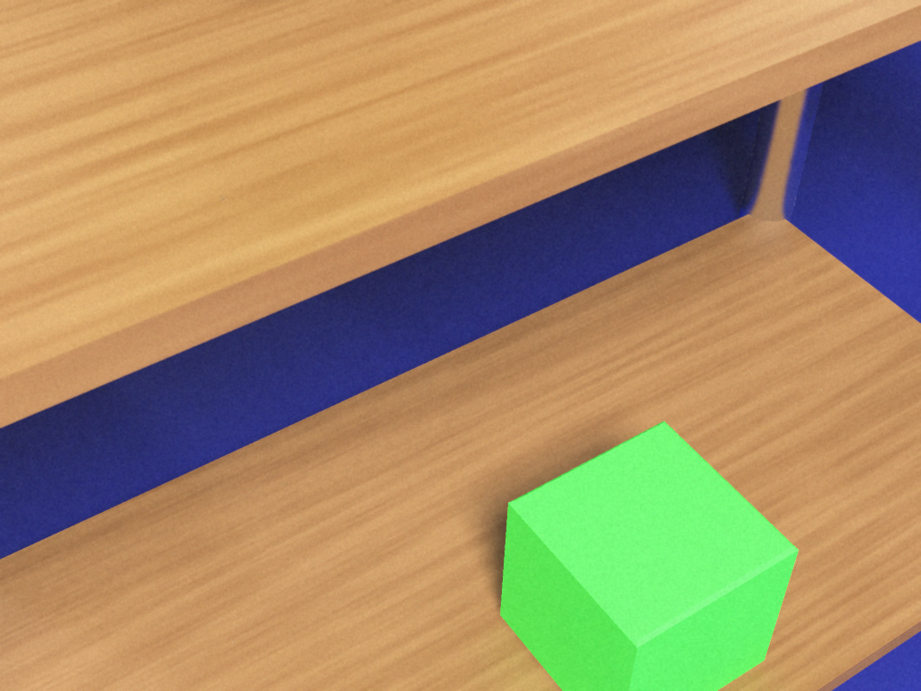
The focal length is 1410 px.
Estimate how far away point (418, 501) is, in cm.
39.8
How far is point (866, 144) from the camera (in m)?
0.536
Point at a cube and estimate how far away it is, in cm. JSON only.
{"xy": [643, 571], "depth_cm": 32.3}
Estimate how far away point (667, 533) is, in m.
0.331
